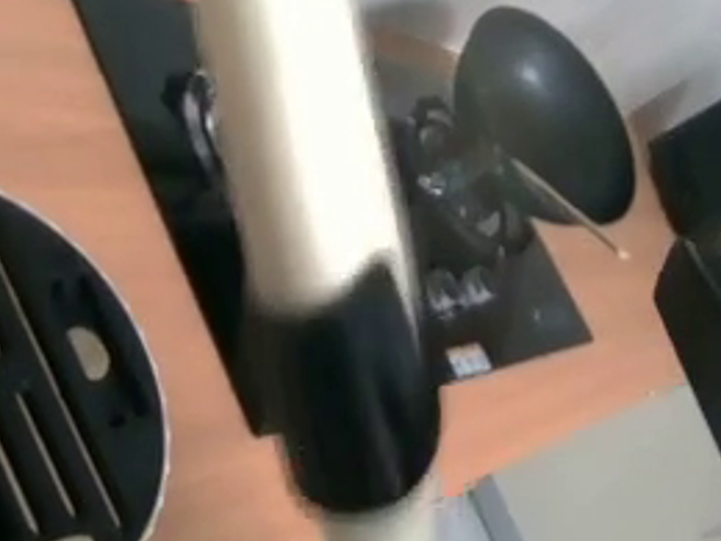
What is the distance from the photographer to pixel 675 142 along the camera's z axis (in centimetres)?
196.4

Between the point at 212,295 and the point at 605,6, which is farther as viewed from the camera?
the point at 605,6

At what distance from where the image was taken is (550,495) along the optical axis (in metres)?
2.20

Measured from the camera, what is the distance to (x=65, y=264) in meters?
0.29

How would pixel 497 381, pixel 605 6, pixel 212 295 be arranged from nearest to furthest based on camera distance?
pixel 212 295
pixel 497 381
pixel 605 6

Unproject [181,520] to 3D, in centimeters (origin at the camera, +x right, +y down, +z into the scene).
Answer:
(-11.7, 16.4, 57.5)

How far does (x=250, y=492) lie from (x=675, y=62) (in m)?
1.48

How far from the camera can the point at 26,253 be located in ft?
0.90

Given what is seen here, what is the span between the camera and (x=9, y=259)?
270mm

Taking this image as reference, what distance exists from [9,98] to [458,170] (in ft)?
1.78

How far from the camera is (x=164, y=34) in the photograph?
2.655 feet

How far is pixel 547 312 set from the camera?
1144mm

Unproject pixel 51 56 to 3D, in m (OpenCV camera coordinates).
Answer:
(-0.241, -0.166, 0.689)

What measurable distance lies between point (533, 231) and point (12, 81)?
751 mm

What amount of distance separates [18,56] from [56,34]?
2.16 inches

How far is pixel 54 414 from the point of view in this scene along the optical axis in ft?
0.85

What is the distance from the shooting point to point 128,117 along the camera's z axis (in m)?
0.72

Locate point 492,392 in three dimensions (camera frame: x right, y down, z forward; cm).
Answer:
(13.4, 12.7, 94.0)

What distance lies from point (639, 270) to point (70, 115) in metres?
1.09

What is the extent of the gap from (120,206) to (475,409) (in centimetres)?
40.7

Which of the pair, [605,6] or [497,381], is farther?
[605,6]

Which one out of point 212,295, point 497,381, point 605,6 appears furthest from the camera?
point 605,6
